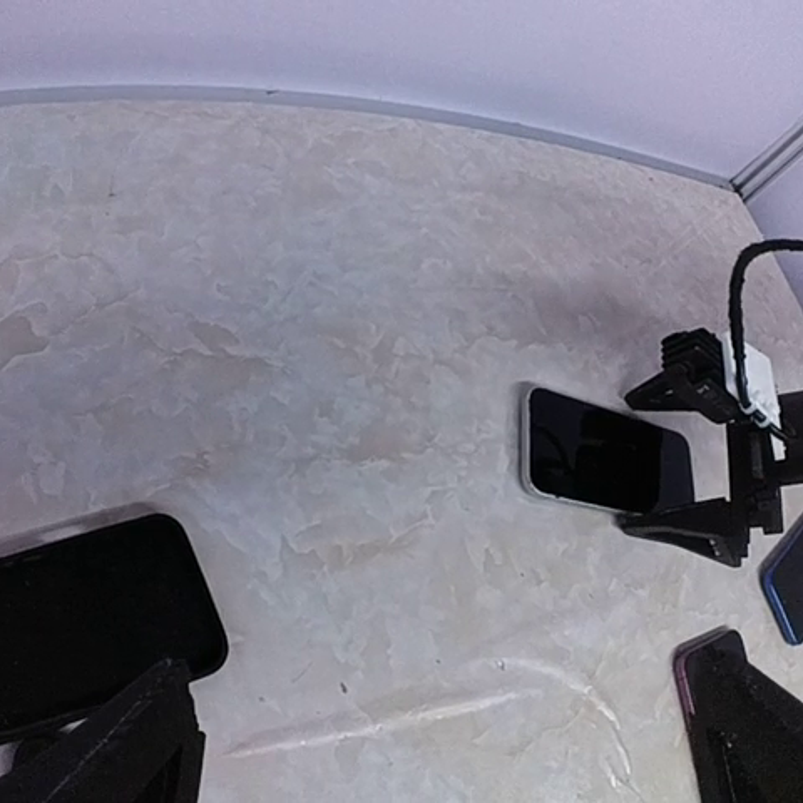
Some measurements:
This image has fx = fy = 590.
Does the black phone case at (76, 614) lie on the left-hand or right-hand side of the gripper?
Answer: Left.
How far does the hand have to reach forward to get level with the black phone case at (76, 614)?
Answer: 8.9 cm.
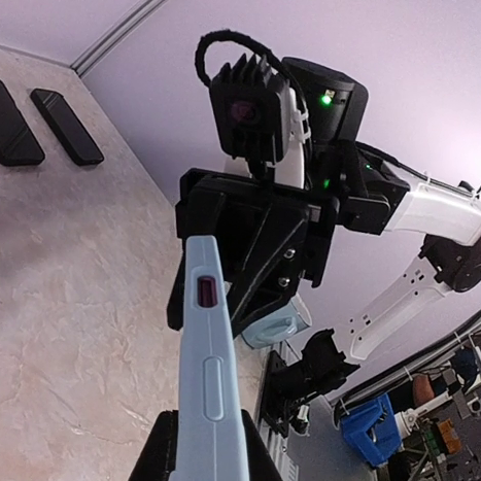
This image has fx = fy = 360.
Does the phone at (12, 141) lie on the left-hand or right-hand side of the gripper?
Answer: Left.
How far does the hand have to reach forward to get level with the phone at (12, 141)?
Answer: 33.0 cm.
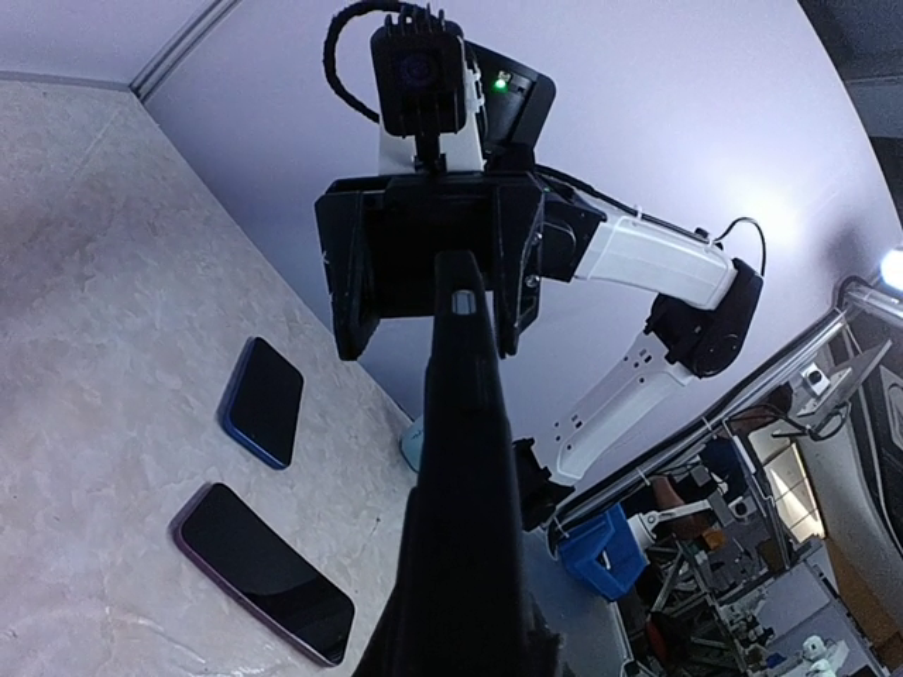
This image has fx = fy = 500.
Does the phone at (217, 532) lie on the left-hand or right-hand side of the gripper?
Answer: Left.
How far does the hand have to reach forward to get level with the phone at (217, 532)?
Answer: 14.4 cm.
